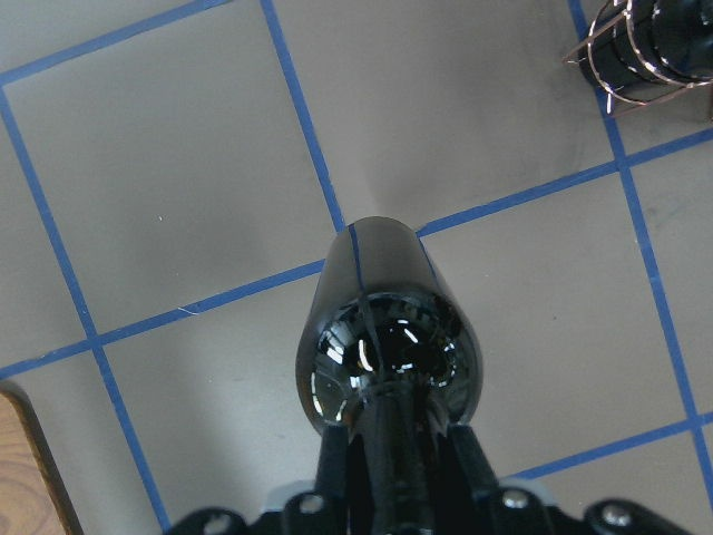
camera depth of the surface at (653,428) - 463 millimetres
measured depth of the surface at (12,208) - 454 millimetres
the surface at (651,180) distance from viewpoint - 442 millimetres
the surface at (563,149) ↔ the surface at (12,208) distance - 480 millimetres
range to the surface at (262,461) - 472 millimetres
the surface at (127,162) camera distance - 447 millimetres
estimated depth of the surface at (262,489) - 475 millimetres
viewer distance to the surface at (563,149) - 441 millimetres
